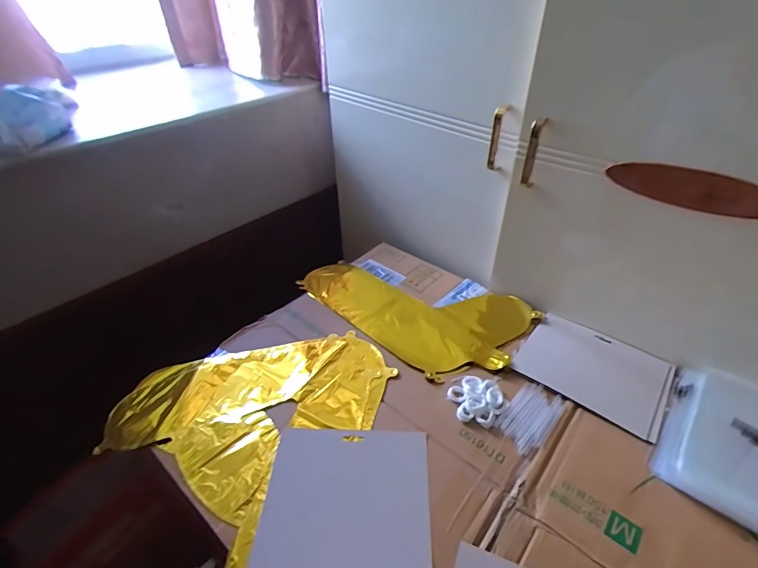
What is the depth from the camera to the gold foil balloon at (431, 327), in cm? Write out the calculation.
Opposite edges: (298, 282), (531, 327)
Real span across the line of sight ≈ 43.2 cm
Apparent span = √((531 - 298)² + (327 - 282)²) = 237 px
Focal length ≈ 410 px
Distance from the camera = focal length × real span / apparent span = 410 × 43.2 / 237 = 74.7 cm
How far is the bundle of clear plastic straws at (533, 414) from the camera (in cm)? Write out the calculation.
Opposite edges: (560, 396), (518, 453)
Real span across the line of sight ≈ 9.8 cm
Apparent span = √((560 - 518)² + (453 - 396)²) = 71 px
Distance from the camera = focal length × real span / apparent span = 410 × 9.8 / 71 = 56.6 cm
